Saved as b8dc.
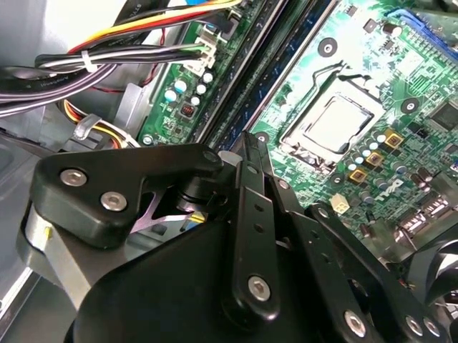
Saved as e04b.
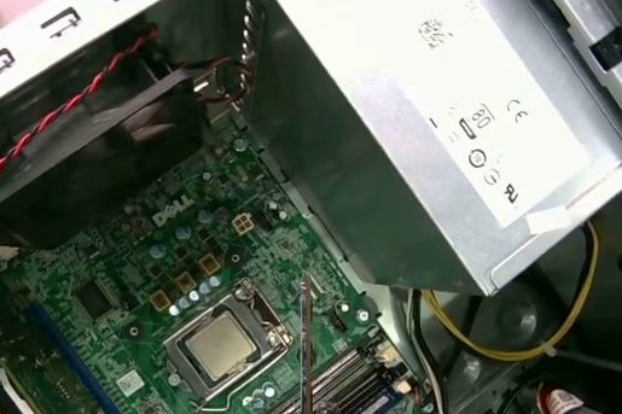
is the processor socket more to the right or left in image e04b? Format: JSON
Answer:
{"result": "left"}
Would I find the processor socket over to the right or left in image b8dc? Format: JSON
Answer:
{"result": "right"}
